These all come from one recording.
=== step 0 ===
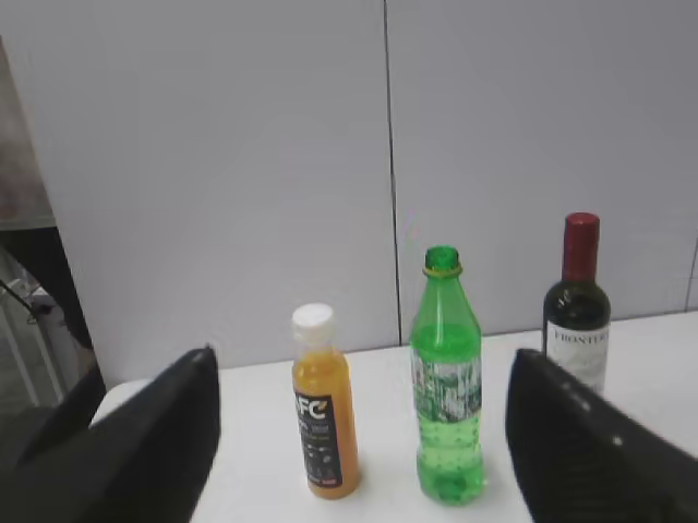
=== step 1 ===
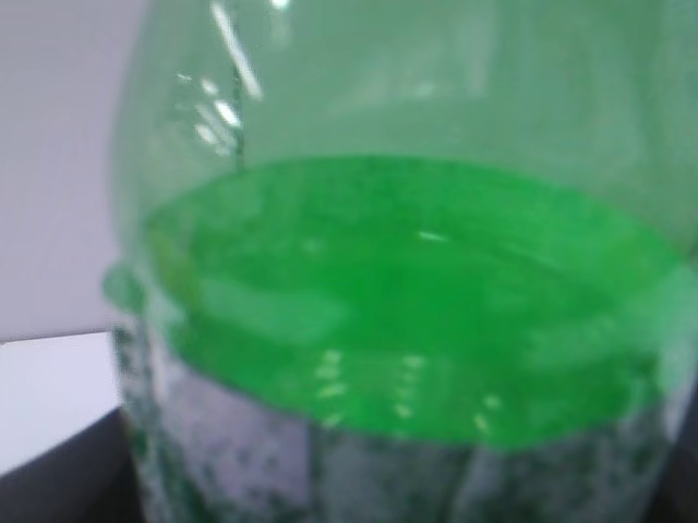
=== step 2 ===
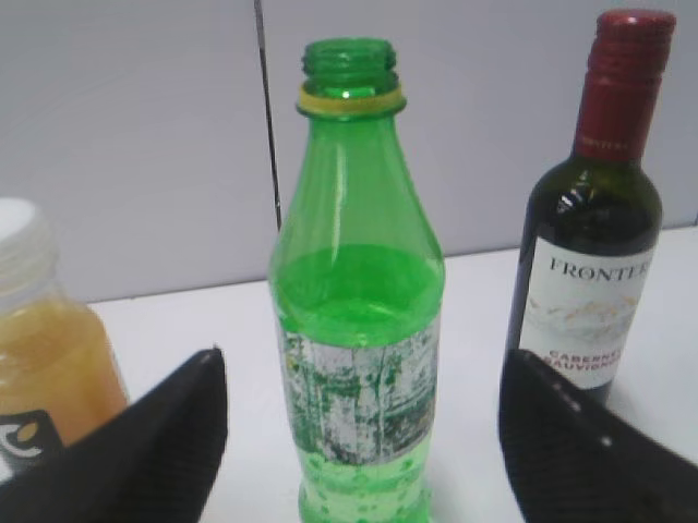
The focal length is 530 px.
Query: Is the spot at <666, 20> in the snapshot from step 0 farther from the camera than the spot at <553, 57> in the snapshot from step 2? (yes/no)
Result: yes
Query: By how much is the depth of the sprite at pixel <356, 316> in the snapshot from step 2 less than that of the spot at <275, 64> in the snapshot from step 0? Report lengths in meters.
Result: 0.427 metres
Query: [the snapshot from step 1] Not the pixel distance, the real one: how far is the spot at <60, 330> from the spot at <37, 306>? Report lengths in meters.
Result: approx. 0.018 metres
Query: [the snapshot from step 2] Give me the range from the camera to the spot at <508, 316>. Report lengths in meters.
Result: approx. 0.423 metres
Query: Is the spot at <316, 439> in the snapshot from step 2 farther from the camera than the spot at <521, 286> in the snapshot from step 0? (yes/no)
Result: no
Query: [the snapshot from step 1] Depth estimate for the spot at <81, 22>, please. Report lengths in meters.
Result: approx. 0.240 metres
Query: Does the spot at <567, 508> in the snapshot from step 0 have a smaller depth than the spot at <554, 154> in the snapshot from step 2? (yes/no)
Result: yes
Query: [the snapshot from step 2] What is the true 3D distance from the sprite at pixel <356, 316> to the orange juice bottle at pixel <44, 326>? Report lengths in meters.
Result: approx. 0.117 metres
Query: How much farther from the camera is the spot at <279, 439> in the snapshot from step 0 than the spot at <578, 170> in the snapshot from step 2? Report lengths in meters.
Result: 0.334 metres
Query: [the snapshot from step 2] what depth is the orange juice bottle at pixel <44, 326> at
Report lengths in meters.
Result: approx. 0.197 metres
